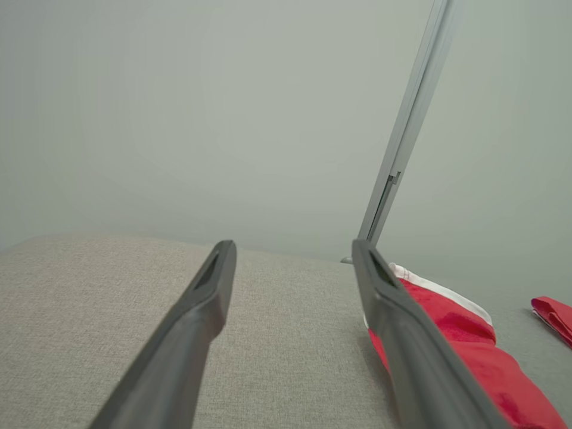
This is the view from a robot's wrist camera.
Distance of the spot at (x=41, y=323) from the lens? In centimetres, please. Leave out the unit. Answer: 28
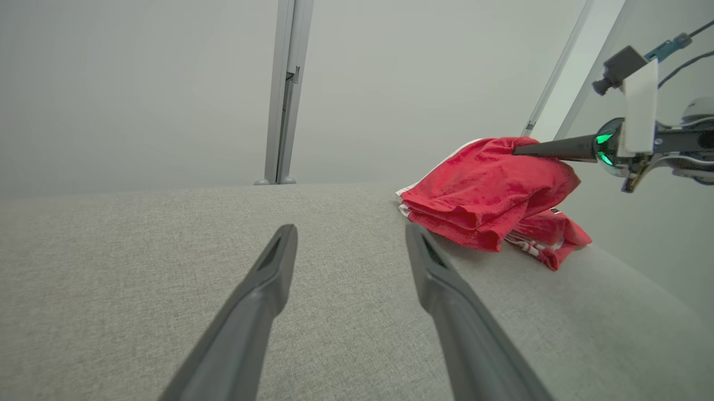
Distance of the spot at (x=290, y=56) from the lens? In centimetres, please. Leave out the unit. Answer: 58
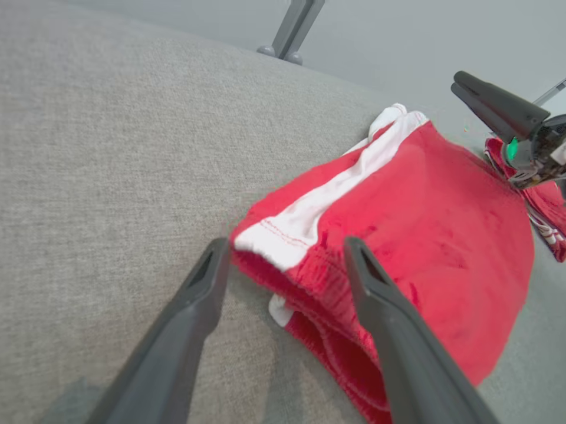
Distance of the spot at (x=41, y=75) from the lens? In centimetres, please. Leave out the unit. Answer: 16
